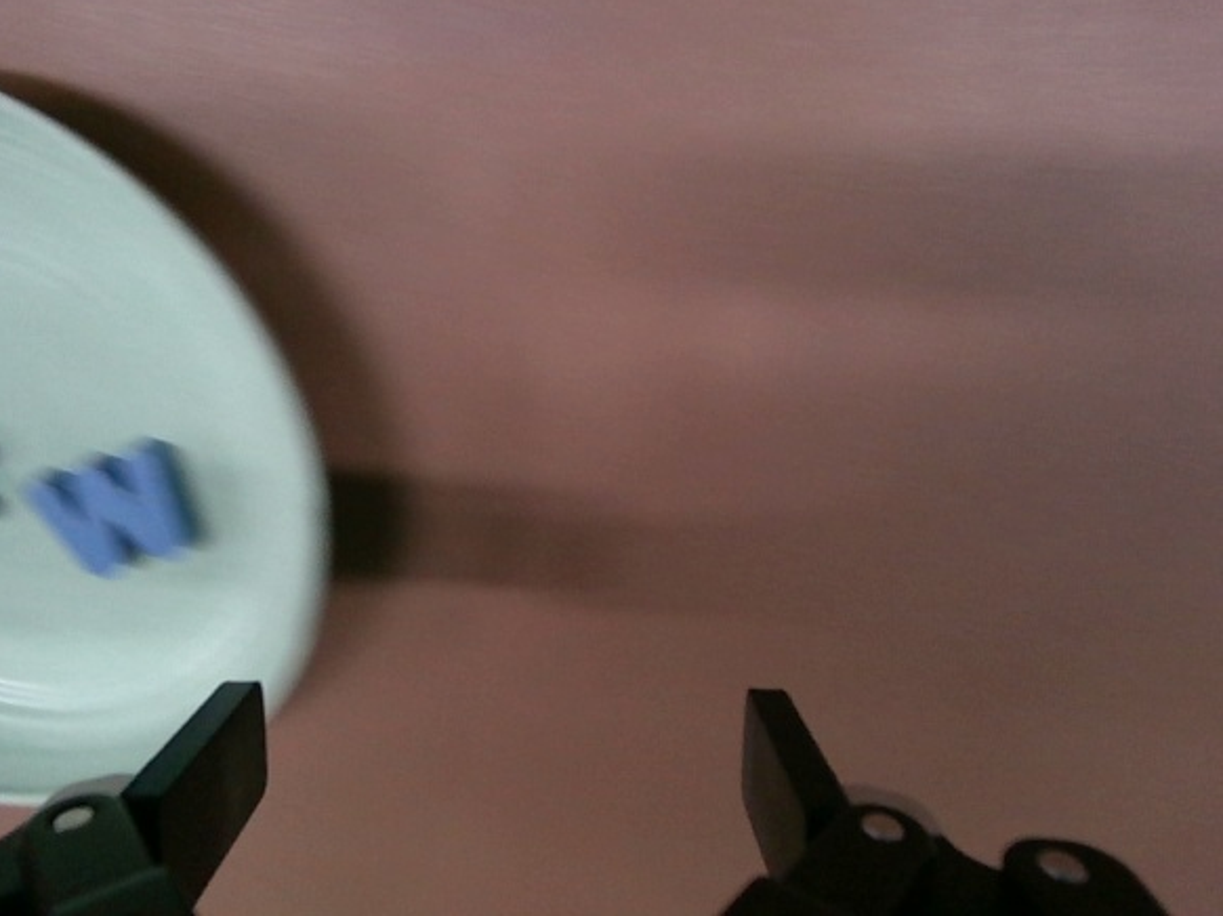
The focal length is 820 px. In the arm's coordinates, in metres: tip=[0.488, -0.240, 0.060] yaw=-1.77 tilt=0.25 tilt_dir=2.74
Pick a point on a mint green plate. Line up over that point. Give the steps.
Mint green plate: at (57, 322)
Where the gripper would land: (531, 566)
Gap right in the image ≈ -0.118 m
Gap up in the image ≈ 0.071 m
Image right, in the arm's axes = (cos(yaw), sin(yaw)) = (cos(-1.77), sin(-1.77)) = (-0.198, -0.980)
Image up, in the arm's axes = (-sin(yaw), cos(yaw)) = (0.980, -0.198)
Move = gap right * image right + gap up * image up = -0.118 * (-0.198, -0.980) + 0.071 * (0.980, -0.198) = (0.093, 0.102) m
Target = tip + move = (0.488, -0.240) + (0.093, 0.102) = (0.581, -0.138) m
Length of the move = sqrt(0.093^2 + 0.102^2) = 0.138 m
Lined up already (within 0.02 m)? 0.138 >= 0.02, so no
